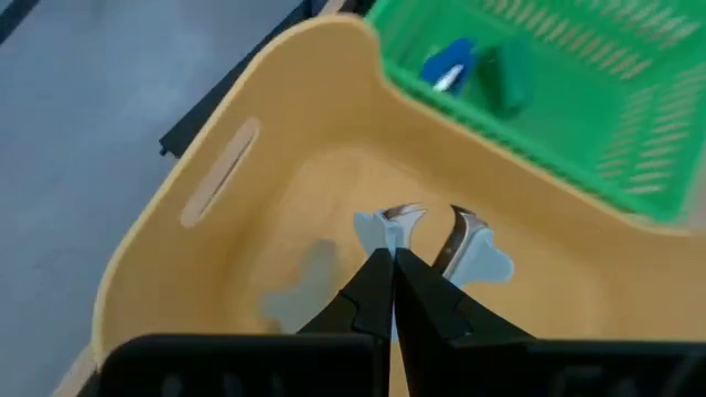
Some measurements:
1. In terms of distance to the camera, which is greater: the surface at 606,65 or the surface at 162,206? Answer in a sentence.
My answer is the surface at 606,65.
2. How far do you reckon the surface at 271,49 is from the surface at 162,206? [cm] Tell me briefly.
About 6.2 centimetres, straight-line.
3. Can you tell me which is farther away, the surface at 575,36 or the surface at 271,49? Tell me briefly.
Farther: the surface at 575,36
4. Report the depth value at the surface at 205,49. [cm] Answer in a sentence.
The camera is 107.9 centimetres from the surface at 205,49.
5. How much distance separates the camera from the surface at 579,46? [cm] Answer in a sentence.
It's 20.2 centimetres away.
